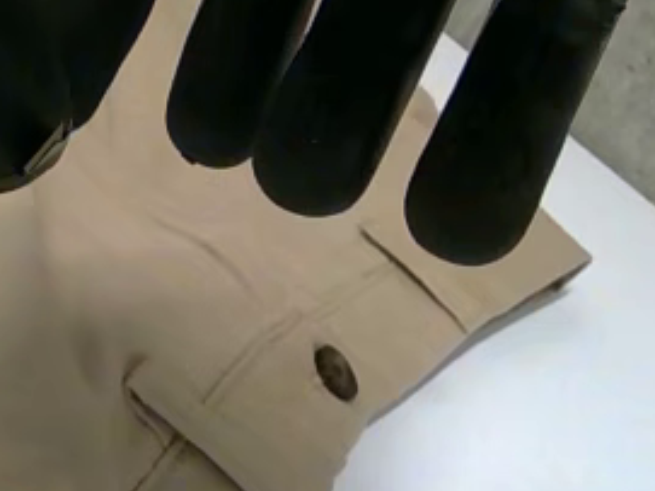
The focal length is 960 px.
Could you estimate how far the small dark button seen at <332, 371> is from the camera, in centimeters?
approximately 32 cm

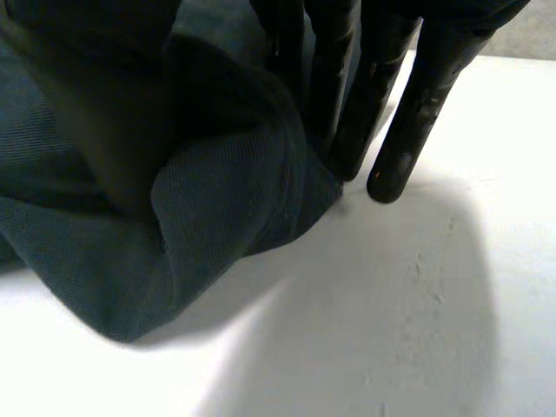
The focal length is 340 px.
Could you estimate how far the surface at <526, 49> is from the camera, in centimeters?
approximately 50 cm

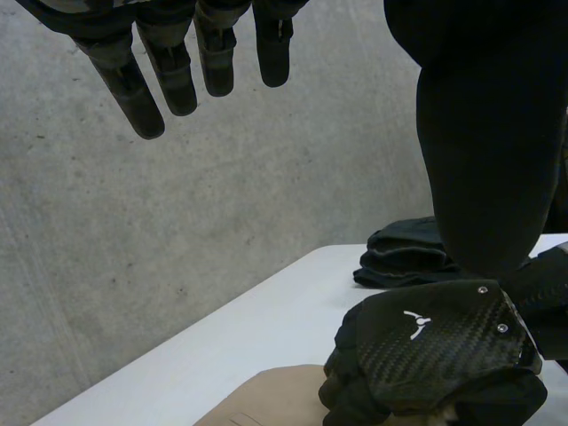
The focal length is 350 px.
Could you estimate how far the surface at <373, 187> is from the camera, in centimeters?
approximately 124 cm

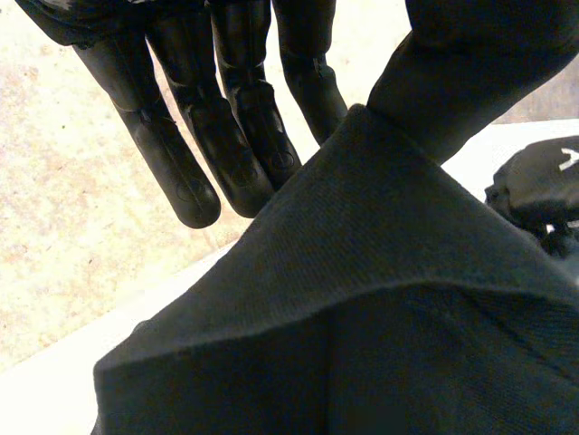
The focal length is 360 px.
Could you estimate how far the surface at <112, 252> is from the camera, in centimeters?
approximately 63 cm

